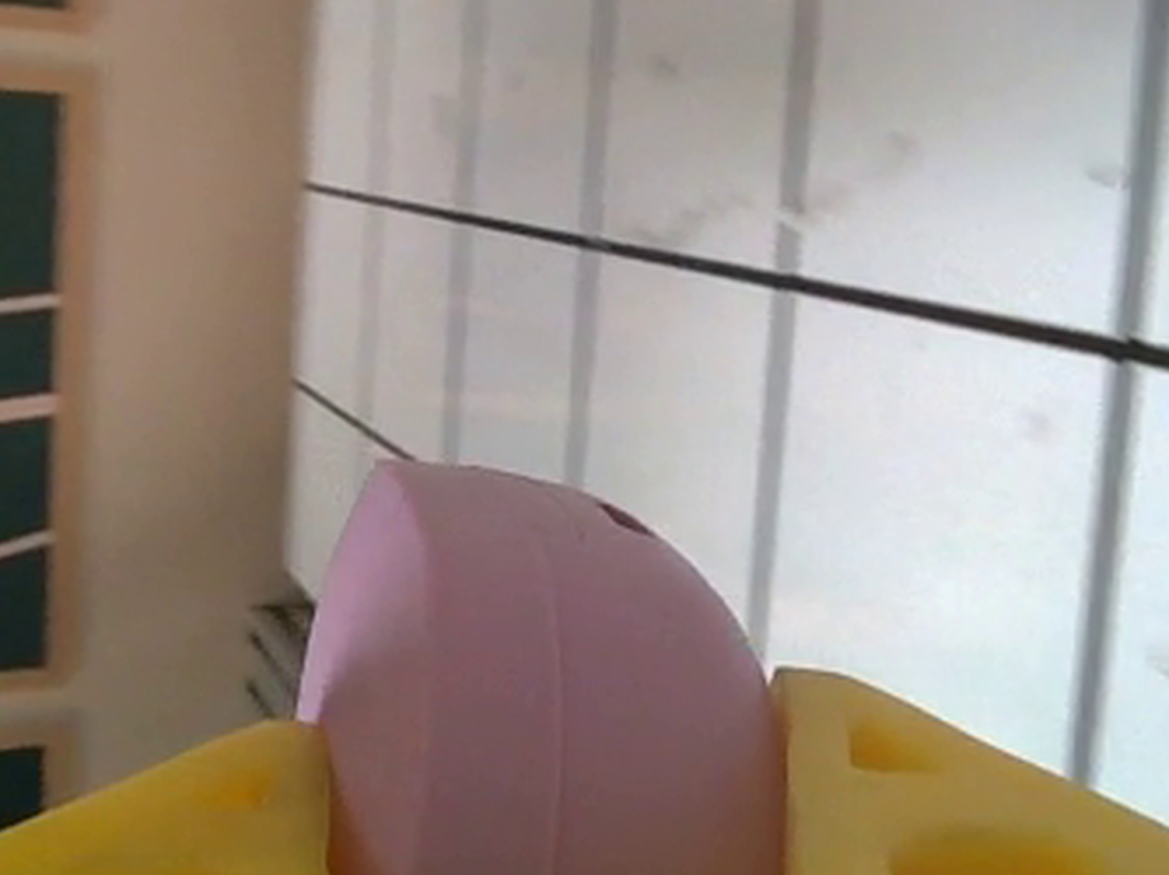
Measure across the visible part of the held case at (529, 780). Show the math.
True size ≈ 2.5 cm
Edge pixels: (334, 780), (778, 780)
Apparent size = 778 - 334 = 444 px
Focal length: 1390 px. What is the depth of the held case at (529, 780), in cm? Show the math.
Depth = focal length · true size / apparent size = 1390 · 2.5 / 444 = 7.8 cm
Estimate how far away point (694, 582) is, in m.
0.092
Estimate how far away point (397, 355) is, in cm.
57.1
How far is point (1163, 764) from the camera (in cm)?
22.8
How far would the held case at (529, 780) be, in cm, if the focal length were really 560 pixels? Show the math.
Depth = focal length · true size / apparent size = 560 · 2.5 / 444 = 3.2 cm
